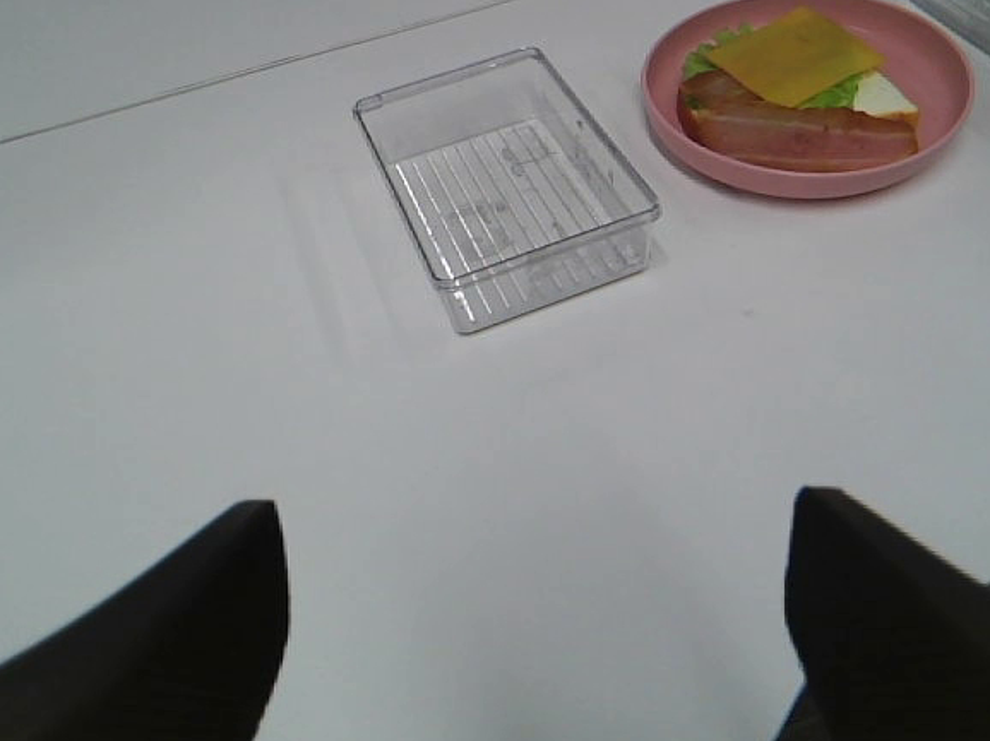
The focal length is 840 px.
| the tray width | 14 cm |
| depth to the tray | 54 cm |
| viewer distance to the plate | 56 cm |
